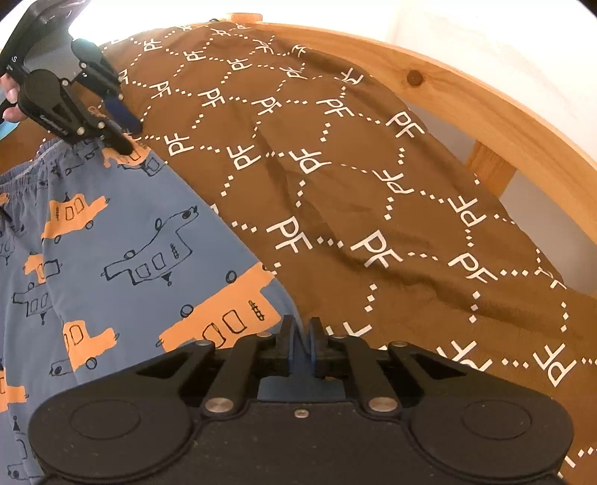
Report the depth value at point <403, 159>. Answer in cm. 22.6 centimeters.
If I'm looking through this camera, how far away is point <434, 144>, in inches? 8.8 inches.
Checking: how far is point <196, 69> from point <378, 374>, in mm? 379 millimeters.
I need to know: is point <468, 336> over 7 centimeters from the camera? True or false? True.
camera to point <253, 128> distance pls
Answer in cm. 25.9 centimeters.
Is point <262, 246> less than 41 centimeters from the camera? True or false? True.
